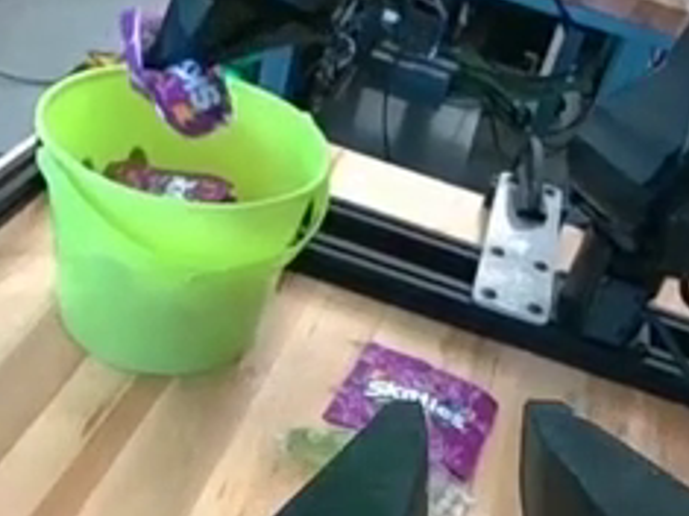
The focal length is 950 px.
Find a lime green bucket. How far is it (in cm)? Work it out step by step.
Location: (165, 274)
Edges: (54, 221), (318, 221)
Apparent span = 318 - 54 = 264 px
True span ≈ 12.5 cm
Distance = focal length × true span / apparent span = 950 × 12.5 / 264 = 45.0 cm
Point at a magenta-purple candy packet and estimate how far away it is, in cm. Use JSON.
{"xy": [420, 382], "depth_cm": 54.2}
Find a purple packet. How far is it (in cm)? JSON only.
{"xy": [186, 89], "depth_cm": 43.7}
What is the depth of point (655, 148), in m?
0.517
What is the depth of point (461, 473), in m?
0.492
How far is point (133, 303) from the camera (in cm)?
44.6
